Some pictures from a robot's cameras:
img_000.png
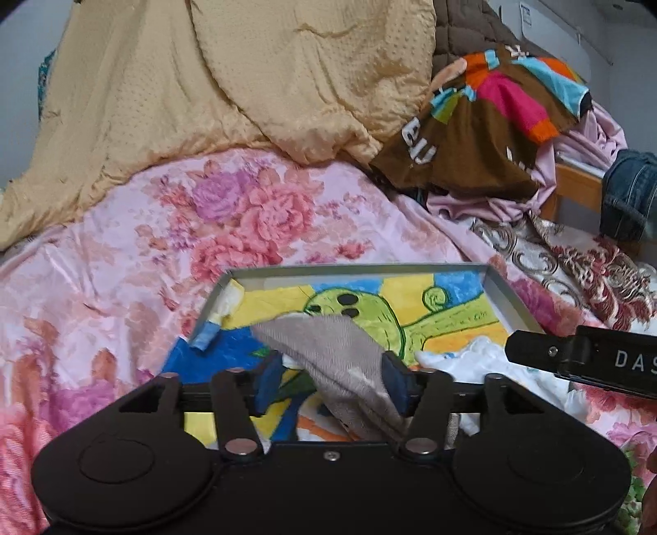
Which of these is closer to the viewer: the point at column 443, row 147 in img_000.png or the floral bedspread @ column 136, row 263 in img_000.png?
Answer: the floral bedspread @ column 136, row 263 in img_000.png
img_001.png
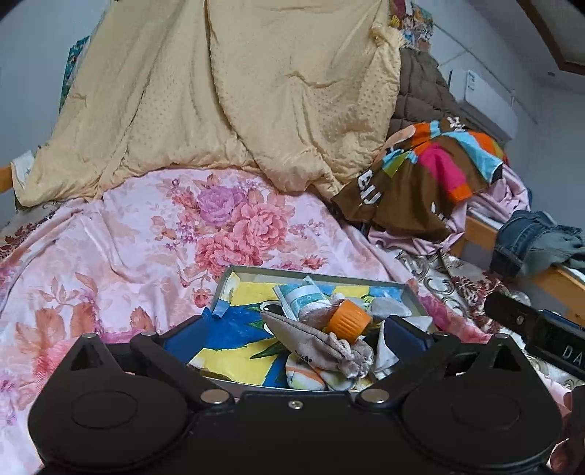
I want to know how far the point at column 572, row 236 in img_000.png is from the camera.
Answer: approx. 0.364m
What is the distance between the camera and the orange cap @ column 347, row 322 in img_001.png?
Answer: approx. 0.312m
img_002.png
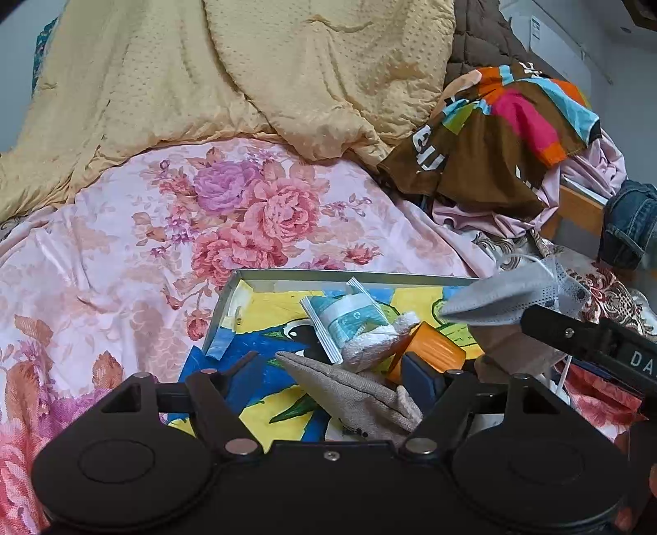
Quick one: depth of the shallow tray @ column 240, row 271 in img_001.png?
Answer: approx. 0.495m
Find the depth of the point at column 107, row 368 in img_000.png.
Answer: approx. 0.243m
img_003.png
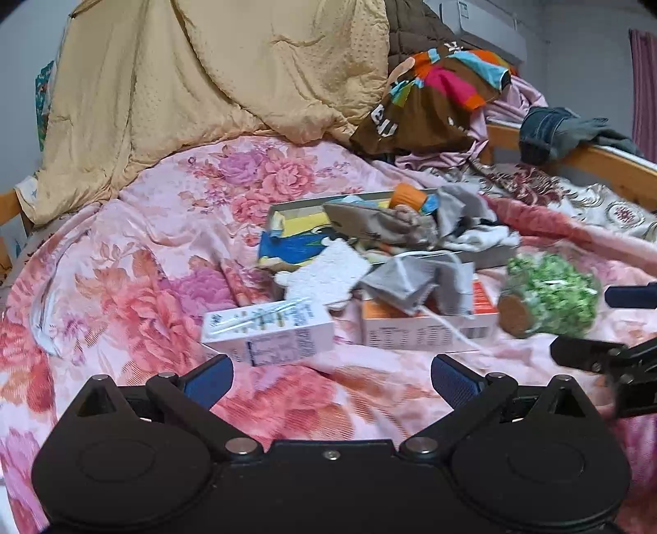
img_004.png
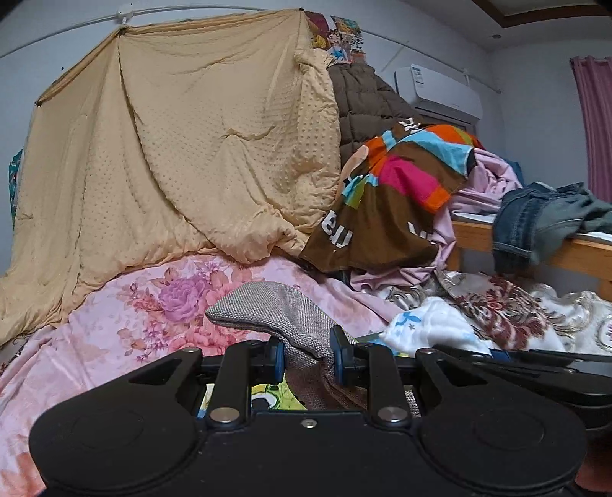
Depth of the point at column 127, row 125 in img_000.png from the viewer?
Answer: approx. 0.527m
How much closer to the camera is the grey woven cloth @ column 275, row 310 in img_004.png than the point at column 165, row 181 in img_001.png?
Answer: 0.484m
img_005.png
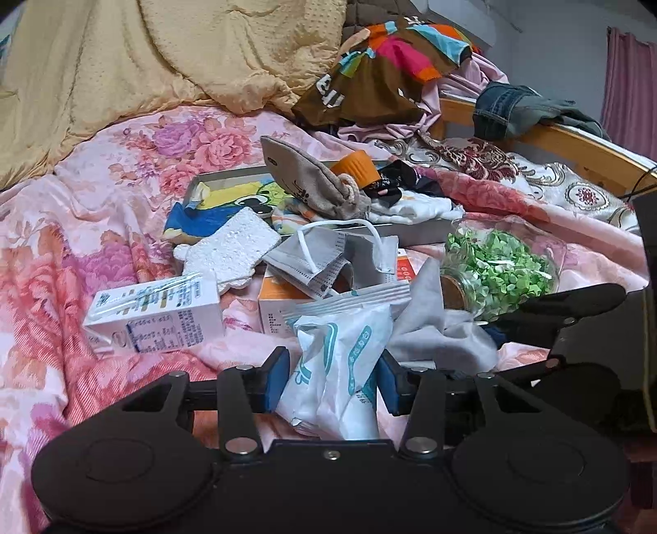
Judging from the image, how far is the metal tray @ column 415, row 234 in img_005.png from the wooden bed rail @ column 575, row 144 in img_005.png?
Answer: approx. 0.429m
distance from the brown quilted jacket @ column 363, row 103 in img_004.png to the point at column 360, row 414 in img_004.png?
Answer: approx. 0.908m
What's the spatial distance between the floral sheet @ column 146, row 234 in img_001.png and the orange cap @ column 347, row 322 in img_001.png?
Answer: approx. 0.453m
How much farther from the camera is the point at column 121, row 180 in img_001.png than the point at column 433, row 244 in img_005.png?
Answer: 0.231m
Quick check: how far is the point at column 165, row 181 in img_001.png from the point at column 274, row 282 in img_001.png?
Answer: approx. 0.393m
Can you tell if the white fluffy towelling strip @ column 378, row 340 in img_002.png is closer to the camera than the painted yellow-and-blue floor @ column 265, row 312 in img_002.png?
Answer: yes
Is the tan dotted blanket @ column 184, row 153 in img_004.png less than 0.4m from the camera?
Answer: no
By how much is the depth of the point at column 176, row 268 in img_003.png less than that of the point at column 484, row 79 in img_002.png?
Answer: 0.131m
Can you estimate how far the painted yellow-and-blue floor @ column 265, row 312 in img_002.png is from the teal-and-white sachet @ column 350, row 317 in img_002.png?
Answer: approx. 0.114m
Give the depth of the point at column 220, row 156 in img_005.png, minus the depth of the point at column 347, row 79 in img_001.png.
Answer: -0.223m
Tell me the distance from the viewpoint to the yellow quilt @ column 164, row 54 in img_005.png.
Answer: approx. 0.606m
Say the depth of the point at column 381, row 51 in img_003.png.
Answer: approx. 0.741m
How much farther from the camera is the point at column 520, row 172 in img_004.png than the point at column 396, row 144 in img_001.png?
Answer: 1.358m
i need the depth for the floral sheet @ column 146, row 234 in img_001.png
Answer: approx. 0.525m
